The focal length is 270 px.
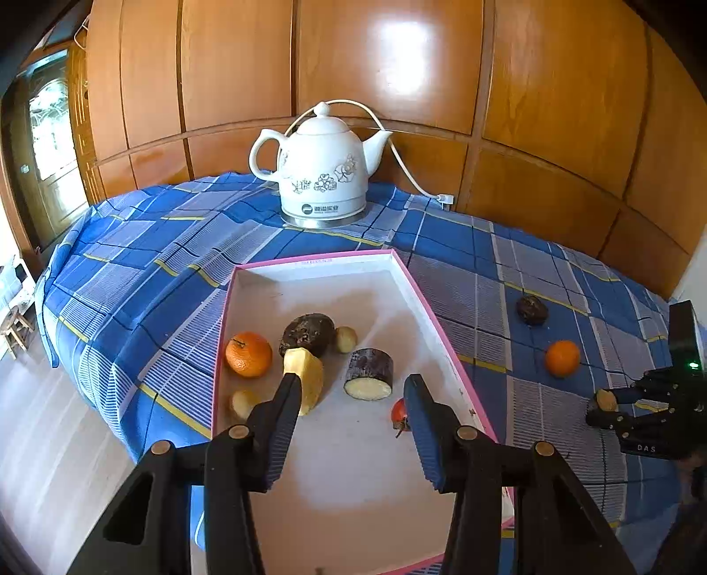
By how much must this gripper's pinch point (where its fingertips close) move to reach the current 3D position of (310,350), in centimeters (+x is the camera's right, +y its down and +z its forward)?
(-3.2, -0.1, 8.1)

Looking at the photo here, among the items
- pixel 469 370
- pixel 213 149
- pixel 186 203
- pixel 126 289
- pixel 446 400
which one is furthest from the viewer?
pixel 213 149

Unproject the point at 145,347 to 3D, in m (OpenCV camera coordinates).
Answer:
(-0.213, 0.040, 0.220)

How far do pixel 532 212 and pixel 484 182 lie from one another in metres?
0.13

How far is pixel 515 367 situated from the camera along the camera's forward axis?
9.39 inches

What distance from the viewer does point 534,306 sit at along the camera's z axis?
28.0 cm

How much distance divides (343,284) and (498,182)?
1.361 feet

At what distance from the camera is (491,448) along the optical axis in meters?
0.06

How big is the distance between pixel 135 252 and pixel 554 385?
0.67 m

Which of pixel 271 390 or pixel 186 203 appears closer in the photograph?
pixel 271 390

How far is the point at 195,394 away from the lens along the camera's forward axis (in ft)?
0.66

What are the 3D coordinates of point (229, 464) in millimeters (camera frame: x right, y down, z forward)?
(-32, 41, 58)

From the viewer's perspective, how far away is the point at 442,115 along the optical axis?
40.5 cm

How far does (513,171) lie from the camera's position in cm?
42.8

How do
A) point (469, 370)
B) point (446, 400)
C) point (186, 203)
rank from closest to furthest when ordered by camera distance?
point (446, 400) → point (469, 370) → point (186, 203)

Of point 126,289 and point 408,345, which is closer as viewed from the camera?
point 408,345

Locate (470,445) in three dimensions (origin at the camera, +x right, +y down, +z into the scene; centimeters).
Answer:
(3.5, 4.0, 6.7)

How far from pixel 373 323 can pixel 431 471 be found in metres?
0.20

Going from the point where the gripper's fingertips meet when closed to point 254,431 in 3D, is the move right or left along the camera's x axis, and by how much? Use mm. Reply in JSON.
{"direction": "left", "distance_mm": 30}

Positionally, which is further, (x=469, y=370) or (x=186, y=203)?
(x=186, y=203)

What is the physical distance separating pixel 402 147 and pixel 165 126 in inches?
28.56

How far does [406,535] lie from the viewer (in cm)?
13.1

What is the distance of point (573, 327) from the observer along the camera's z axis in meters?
0.29

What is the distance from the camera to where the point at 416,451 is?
179 mm

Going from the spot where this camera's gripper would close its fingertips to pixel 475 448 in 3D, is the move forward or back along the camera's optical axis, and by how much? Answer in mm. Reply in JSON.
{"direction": "back", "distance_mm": 65}

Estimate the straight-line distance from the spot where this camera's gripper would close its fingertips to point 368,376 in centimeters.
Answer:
5.8

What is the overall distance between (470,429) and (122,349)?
0.975ft
